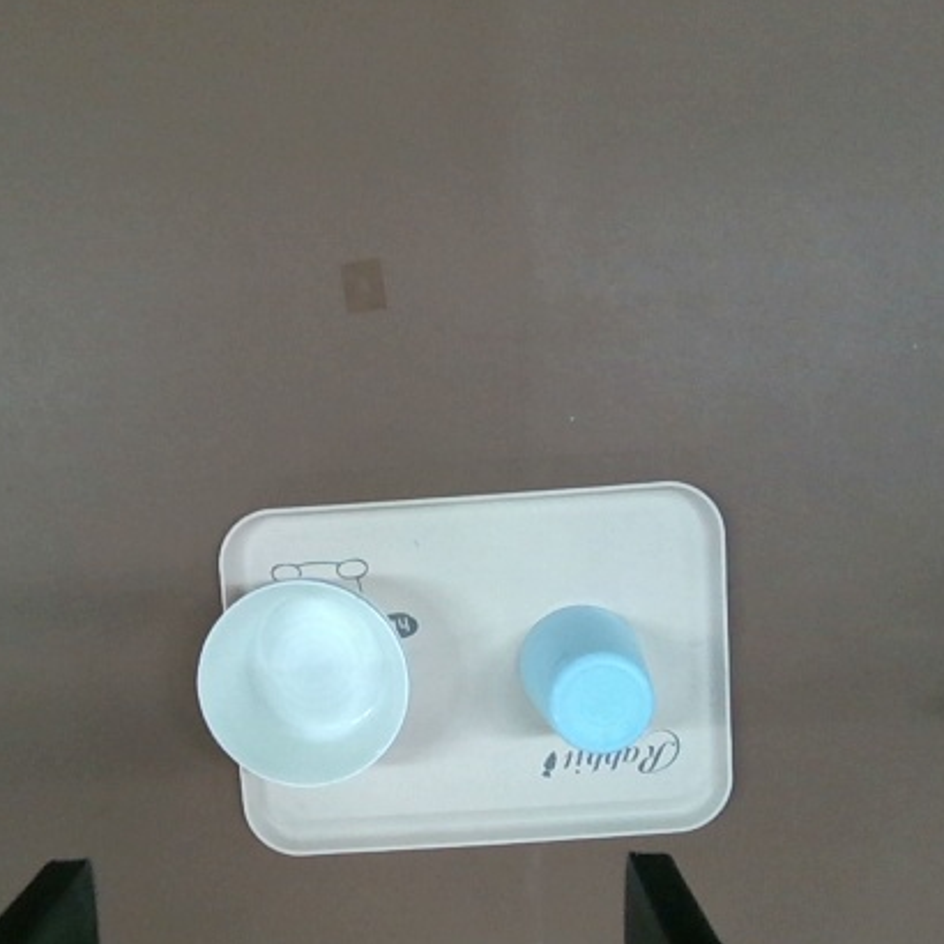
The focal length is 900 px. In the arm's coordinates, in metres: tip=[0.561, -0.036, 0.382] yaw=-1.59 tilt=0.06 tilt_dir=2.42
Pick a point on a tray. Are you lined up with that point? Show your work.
Tray: at (463, 572)
Where the gripper would land: (428, 554)
Gap right in the image ≈ 0.021 m
Gap up in the image ≈ -0.011 m
Image right, in the arm's axes = (cos(yaw), sin(yaw)) = (cos(-1.59), sin(-1.59)) = (-0.019, -1.000)
Image up, in the arm's axes = (-sin(yaw), cos(yaw)) = (1.000, -0.019)
Move = gap right * image right + gap up * image up = 0.021 * (-0.019, -1.000) + (-0.011) * (1.000, -0.019) = (-0.011, -0.021) m
Goal = tip + move = (0.561, -0.036) + (-0.011, -0.021) = (0.550, -0.057) m
Distance to move = sqrt((-0.011)^2 + (-0.021)^2) = 0.024 m
Lined up (within 0.02 m)? 0.024 >= 0.02, so no
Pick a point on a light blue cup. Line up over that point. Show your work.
Light blue cup: at (585, 680)
Where the gripper would land: (428, 554)
Gap right in the image ≈ 0.083 m
Gap up in the image ≈ -0.054 m
Image right, in the arm's axes = (cos(yaw), sin(yaw)) = (cos(-1.59), sin(-1.59)) = (-0.019, -1.000)
Image up, in the arm's axes = (-sin(yaw), cos(yaw)) = (1.000, -0.019)
Move = gap right * image right + gap up * image up = 0.083 * (-0.019, -1.000) + (-0.054) * (1.000, -0.019) = (-0.056, -0.082) m
Goal = tip + move = (0.561, -0.036) + (-0.056, -0.082) = (0.505, -0.118) m
Distance to move = sqrt((-0.056)^2 + (-0.082)^2) = 0.099 m
Already lined up (within 0.02 m)? 0.099 >= 0.02, so no
